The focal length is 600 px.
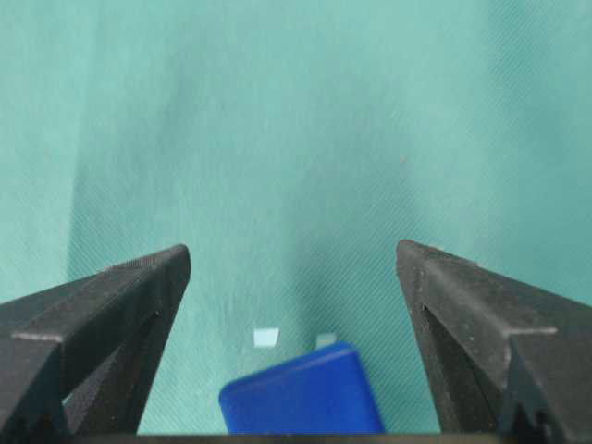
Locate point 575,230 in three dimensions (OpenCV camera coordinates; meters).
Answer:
(0.100, 0.000, 0.213)

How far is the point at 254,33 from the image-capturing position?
0.23 meters

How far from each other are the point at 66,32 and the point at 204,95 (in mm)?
64

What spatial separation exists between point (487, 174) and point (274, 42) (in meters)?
0.10

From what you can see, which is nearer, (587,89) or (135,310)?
(135,310)

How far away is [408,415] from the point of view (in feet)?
0.66

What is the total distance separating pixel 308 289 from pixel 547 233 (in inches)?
3.42

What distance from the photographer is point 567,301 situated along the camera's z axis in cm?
10.2

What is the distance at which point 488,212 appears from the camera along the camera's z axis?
21.6cm

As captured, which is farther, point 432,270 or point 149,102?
point 149,102

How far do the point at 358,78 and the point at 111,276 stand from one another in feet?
0.47

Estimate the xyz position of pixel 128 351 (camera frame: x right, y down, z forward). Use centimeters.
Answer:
(-3.5, 2.5, 12.8)

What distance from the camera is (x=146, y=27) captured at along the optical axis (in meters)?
0.24

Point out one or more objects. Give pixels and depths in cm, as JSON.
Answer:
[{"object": "blue block", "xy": [301, 400], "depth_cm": 17.4}, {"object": "designated position", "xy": [266, 338], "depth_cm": 21.0}]

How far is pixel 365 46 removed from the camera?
23.1 cm

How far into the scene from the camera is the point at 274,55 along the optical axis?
232 mm

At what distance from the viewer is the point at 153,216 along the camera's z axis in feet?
0.73
